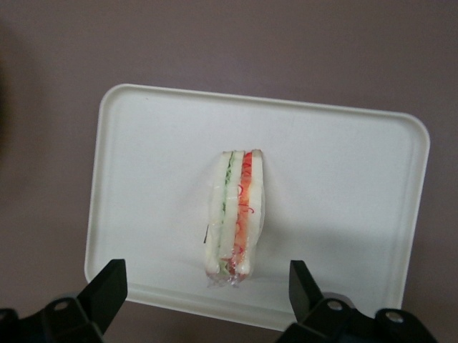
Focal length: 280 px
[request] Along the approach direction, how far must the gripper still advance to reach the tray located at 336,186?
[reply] Approx. 0.160 m.
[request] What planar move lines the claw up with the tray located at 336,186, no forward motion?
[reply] 0.135 m to the right, 0.013 m up.
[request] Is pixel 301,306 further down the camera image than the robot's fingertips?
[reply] Yes.
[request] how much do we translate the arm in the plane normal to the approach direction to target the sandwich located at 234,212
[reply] 0.016 m to the right, 0.000 m up.
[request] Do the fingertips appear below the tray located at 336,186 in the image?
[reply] Yes.
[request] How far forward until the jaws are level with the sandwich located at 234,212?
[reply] Approx. 0.102 m.
